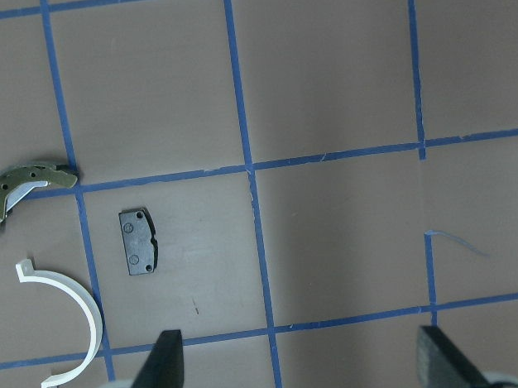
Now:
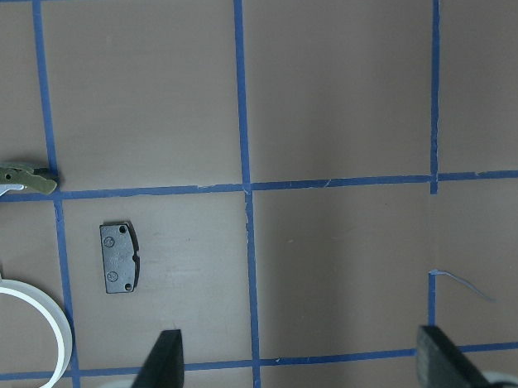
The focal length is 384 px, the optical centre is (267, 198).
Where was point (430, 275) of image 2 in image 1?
[426, 236]
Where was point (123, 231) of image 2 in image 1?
[140, 216]
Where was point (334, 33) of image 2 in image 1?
[317, 19]
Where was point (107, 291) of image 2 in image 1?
[130, 273]
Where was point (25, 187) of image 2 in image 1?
[49, 183]
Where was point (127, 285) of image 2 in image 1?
[148, 267]
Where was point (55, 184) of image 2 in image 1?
[75, 178]
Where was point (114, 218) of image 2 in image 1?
[131, 206]
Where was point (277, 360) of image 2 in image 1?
[291, 326]
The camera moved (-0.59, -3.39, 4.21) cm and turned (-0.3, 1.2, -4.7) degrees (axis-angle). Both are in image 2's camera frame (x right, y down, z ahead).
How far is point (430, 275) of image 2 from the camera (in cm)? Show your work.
In image 1: (426, 236)
Lens distortion: small
Without the rotation = (426, 236) rotated by (0.3, -1.2, 4.7) degrees = (413, 246)
Shift in y = 246 - 275 = -29 px
Pixels from centre = 246 - 198 = 48 px
Depth = (focal length · move down - pixels from centre · move ahead) / shift = (384 · (-3.39) - 48 · 4.21) / (-29) = (-1301.76 - 202.08) / (-29) = -1503.84 / (-29) = 51.9 cm
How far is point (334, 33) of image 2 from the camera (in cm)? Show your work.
In image 1: (317, 19)
Lens distortion: small
Without the rotation = (317, 19) rotated by (0.3, -1.2, 4.7) degrees = (324, 21)
Shift in y = 21 - 33 = -12 px
Pixels from centre = 21 - 198 = -177 px
Depth = (focal length · move down - pixels from centre · move ahead) / shift = (384 · (-3.39) - (-177) · 4.21) / (-12) = (-1301.76 - (-745.17)) / (-12) = -556.59 / (-12) = 46.4 cm
